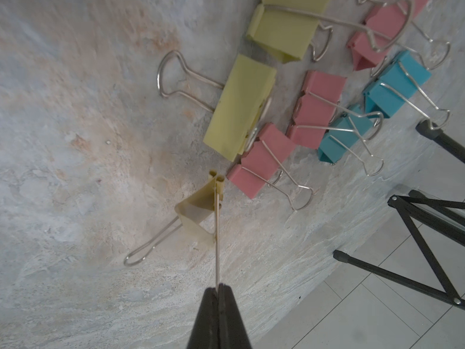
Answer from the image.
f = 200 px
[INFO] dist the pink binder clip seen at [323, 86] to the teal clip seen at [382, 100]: 3.4 in
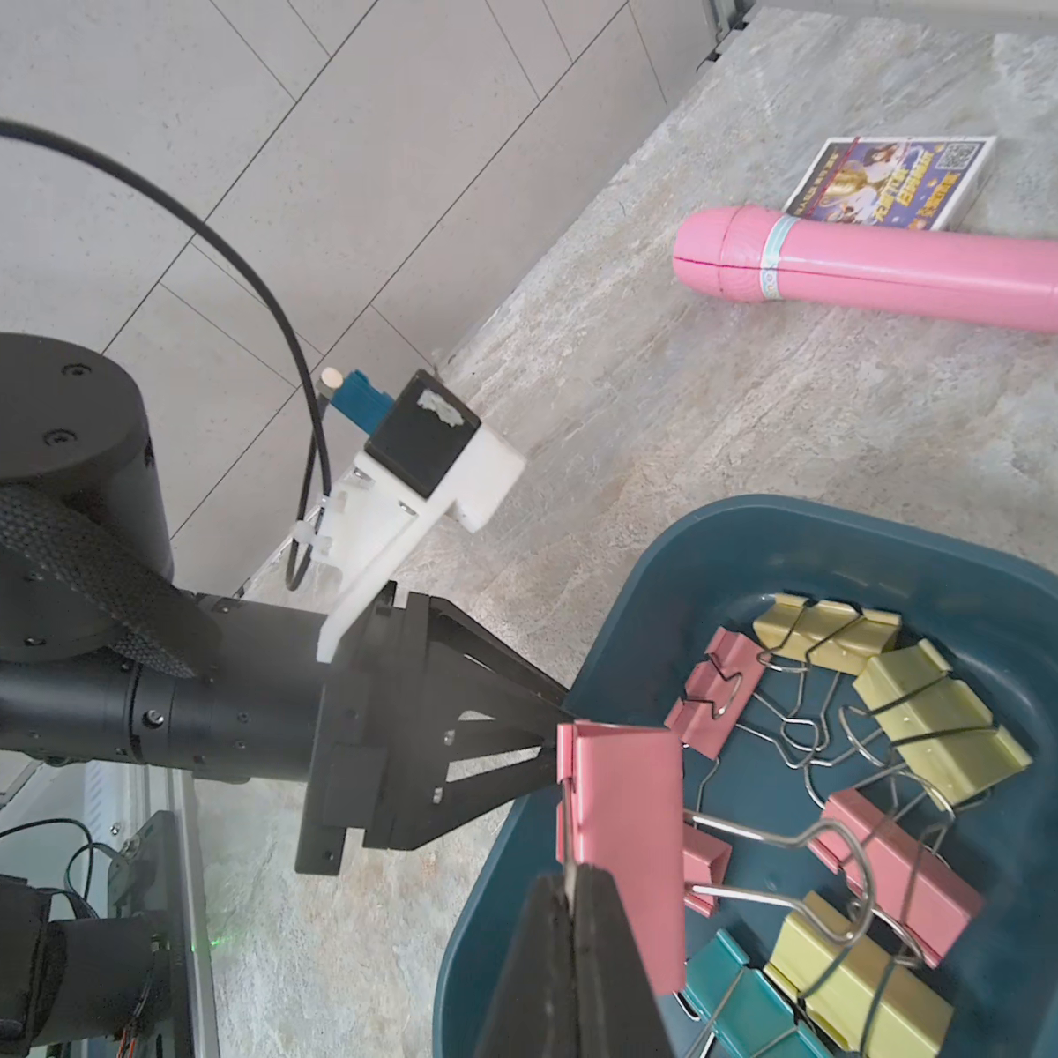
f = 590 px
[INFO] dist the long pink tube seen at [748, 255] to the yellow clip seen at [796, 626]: 7.4 in
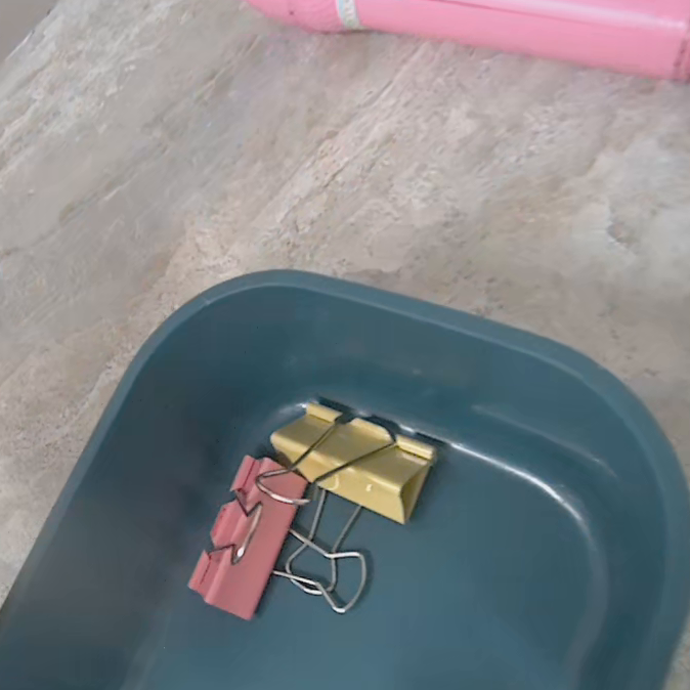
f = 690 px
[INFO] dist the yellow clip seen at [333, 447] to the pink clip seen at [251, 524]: 1.5 in
